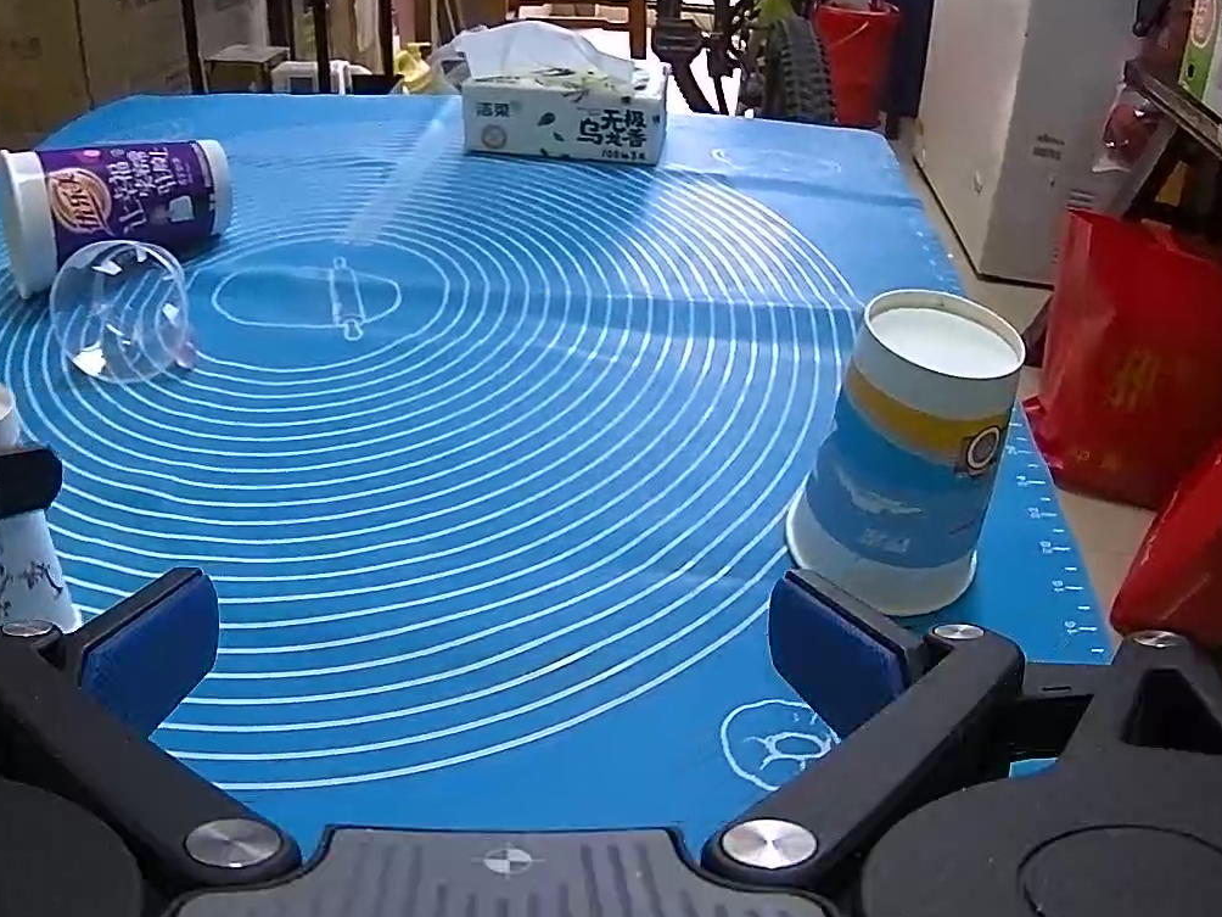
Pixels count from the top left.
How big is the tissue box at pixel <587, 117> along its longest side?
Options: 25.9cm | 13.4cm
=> 13.4cm
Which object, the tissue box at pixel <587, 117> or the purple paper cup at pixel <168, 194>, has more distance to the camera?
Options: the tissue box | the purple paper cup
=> the tissue box
